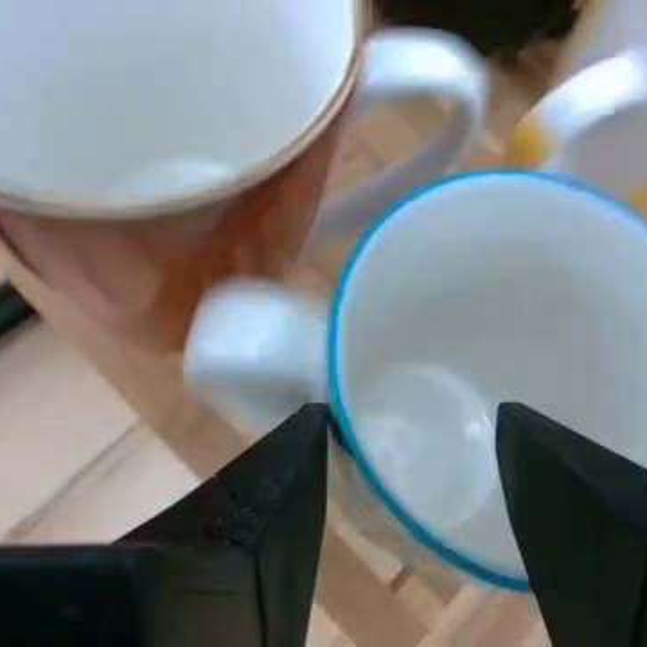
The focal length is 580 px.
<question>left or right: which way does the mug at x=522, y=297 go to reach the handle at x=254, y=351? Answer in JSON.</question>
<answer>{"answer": "left"}</answer>
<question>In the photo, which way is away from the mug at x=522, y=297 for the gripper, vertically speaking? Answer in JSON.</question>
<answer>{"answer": "down"}</answer>
